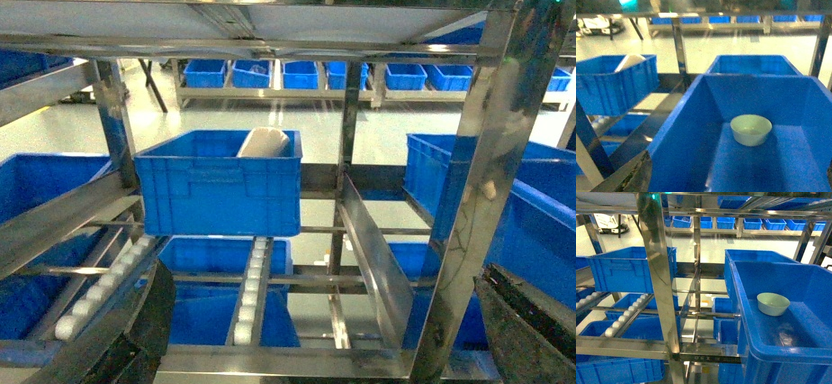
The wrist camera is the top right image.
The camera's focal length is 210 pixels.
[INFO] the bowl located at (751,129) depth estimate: 65.4 cm
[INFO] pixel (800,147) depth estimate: 57.9 cm
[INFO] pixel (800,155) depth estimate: 54.8 cm
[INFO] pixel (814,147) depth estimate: 53.8 cm
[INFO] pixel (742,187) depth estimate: 46.8 cm
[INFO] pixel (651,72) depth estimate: 108.3 cm
